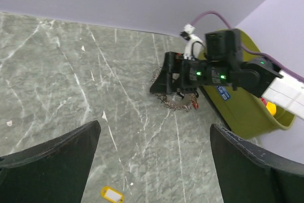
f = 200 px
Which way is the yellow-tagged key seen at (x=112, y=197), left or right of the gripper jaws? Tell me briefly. Looks like left.
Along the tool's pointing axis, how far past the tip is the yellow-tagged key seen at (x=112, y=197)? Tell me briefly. About 0.7 inches along the axis.
